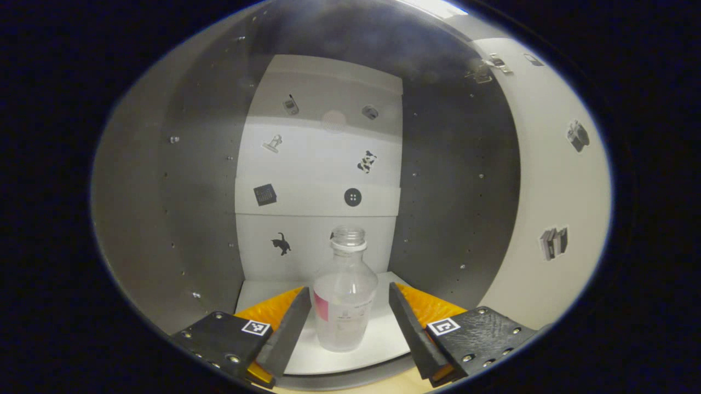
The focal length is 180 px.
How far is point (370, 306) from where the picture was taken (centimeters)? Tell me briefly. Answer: Roughly 14.0 centimetres from the viewpoint.
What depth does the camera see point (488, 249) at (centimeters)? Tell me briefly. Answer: It's 18.6 centimetres away.
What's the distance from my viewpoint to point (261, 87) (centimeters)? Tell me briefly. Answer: The camera is 26.6 centimetres from point (261, 87).
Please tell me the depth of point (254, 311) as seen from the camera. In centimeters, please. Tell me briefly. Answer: Roughly 8.6 centimetres from the viewpoint.
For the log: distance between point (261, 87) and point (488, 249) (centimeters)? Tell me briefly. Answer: Around 53.8 centimetres, point to point.
